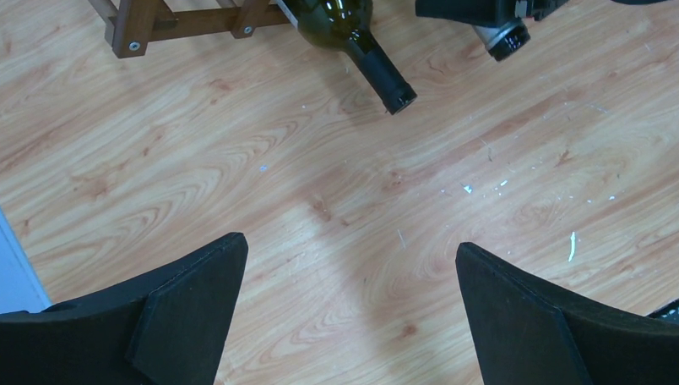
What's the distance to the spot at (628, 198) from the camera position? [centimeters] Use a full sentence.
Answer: The distance between the lens and the spot at (628, 198) is 40.2 cm.
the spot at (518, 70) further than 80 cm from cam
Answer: no
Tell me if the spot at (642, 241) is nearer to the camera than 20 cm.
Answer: no
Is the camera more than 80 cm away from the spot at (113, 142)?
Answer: no
